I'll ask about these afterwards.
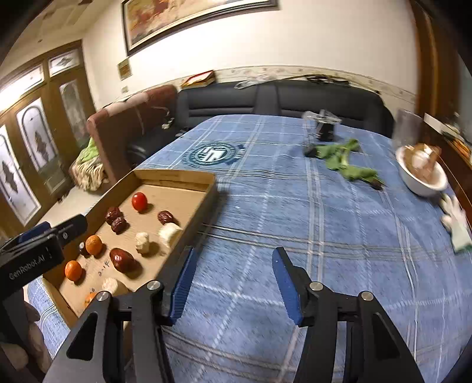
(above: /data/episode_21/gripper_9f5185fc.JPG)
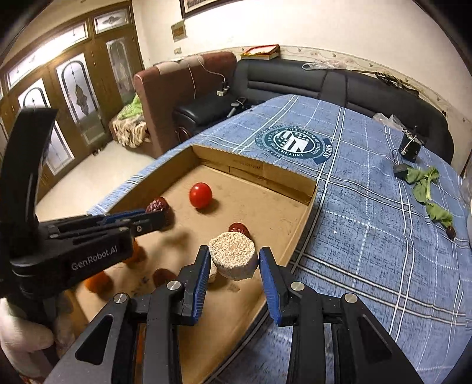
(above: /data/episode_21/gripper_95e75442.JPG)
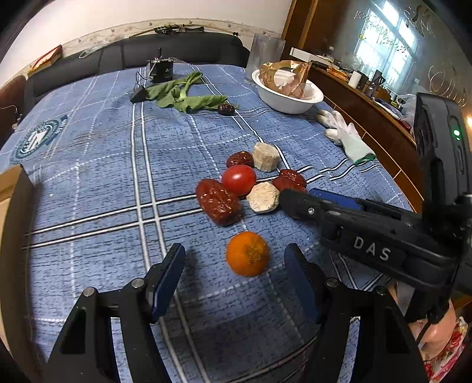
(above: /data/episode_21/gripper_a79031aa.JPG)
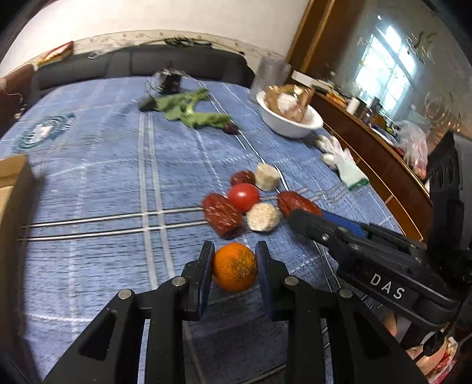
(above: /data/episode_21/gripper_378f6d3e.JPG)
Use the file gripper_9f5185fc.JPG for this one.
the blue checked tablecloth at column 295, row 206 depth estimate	10.2in.
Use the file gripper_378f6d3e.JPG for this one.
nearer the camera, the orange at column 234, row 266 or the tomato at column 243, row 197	The orange.
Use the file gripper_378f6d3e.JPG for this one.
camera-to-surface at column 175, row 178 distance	7.3in.
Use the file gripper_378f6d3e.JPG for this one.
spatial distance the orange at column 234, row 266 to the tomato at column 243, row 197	3.0in.
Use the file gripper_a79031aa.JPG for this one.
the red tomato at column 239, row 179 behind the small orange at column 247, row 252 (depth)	1.6in.
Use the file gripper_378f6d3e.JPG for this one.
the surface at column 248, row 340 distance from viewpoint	3.9in.
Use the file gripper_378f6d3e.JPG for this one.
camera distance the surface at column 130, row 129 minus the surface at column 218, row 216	3.1in.
